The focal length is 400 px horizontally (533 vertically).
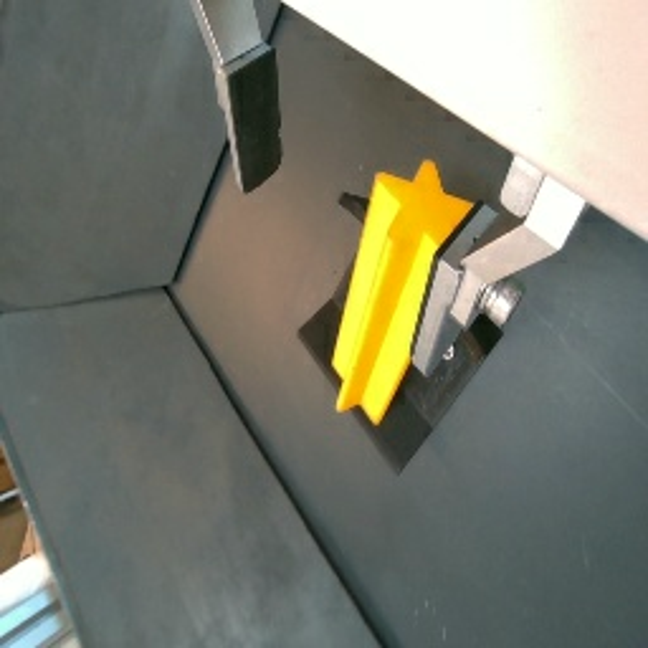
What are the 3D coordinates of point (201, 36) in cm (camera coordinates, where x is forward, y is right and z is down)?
(36.3, -10.7, -20.0)

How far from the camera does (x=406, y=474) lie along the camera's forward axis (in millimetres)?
337

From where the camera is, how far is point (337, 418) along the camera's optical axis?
36.9cm

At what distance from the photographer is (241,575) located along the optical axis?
14.63 inches

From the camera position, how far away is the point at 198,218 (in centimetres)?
44.5

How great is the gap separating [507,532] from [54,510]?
0.419 m

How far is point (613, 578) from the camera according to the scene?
263 millimetres

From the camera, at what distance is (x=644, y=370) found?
9.66 inches

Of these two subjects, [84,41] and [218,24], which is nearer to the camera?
[218,24]

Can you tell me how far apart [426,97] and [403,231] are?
157 millimetres

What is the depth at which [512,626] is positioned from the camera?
11.81 inches

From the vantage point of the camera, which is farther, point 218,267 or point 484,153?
point 218,267

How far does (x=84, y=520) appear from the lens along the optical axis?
0.388 meters

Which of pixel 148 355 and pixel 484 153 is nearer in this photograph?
pixel 484 153

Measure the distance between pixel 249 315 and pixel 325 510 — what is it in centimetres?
16.7

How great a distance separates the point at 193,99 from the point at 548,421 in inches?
14.68

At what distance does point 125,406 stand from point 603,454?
43.3cm

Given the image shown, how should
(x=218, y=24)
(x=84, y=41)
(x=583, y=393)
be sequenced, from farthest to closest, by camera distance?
1. (x=84, y=41)
2. (x=583, y=393)
3. (x=218, y=24)

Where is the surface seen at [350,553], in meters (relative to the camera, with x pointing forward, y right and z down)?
(0.374, 0.032, 0.164)

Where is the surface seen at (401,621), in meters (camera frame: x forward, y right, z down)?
(0.351, 0.076, 0.200)

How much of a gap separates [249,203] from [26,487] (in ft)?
1.034

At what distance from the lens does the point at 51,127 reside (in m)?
0.388

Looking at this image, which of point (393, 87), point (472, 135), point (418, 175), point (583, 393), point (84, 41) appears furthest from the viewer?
point (84, 41)
